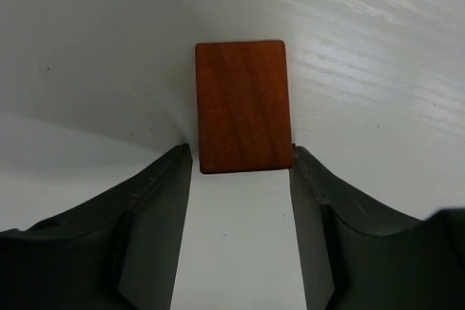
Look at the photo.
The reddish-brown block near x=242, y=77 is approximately 29 millimetres in width.
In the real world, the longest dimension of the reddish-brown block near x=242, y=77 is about 42 millimetres.
